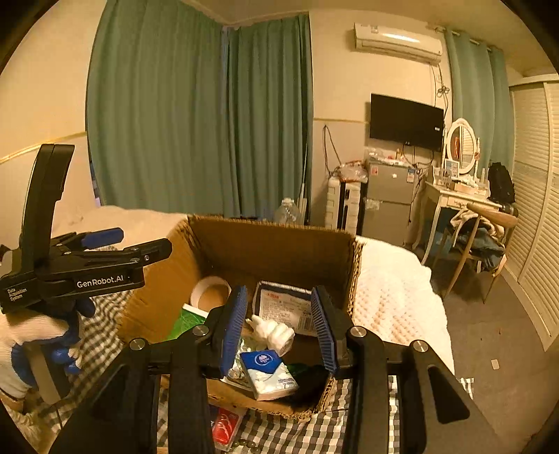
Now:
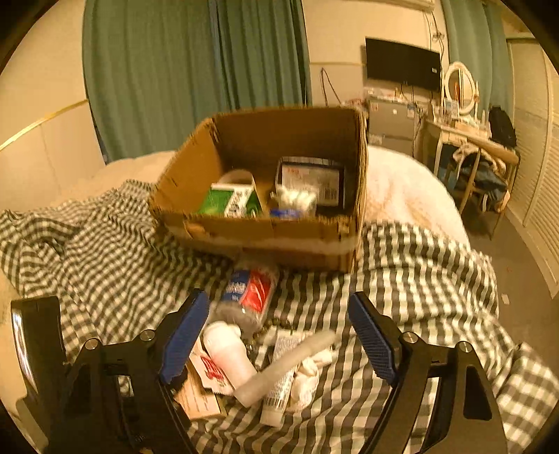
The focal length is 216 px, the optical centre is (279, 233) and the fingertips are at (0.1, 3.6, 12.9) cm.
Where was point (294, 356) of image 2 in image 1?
out of view
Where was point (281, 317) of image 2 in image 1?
[247, 439]
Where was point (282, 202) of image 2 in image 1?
[257, 332]
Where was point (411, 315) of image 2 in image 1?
out of view
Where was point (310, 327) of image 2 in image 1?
[273, 451]
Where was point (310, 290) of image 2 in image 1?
[277, 420]
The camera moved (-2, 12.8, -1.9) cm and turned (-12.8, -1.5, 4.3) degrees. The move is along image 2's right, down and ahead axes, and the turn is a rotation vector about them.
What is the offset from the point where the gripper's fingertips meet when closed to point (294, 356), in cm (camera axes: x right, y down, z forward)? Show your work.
Same point in image 1: out of view, so can't triangulate
Depth ≈ 18.5 cm
Right of the camera ≈ 1.4 cm
Down from the camera ≈ 11.9 cm
From the fingertips = (right, down, depth) - fingertips = (1.4, 11.9, 18.5) - (0.1, 3.6, 12.9) = (1.3, 8.3, 5.6) cm
Between the fingers? no
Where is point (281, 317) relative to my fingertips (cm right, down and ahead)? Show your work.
Same point in image 1: (247, 439)
Lens distortion: too large to triangulate
Depth ≈ 26.8 cm
Right of the camera ≈ 0.2 cm
Down from the camera ≈ 11.0 cm
From the fingertips = (right, down, depth) - fingertips = (0.2, 11.0, 26.8) - (0.1, 3.6, 12.9) = (0.1, 7.4, 13.9) cm
Between the fingers? no
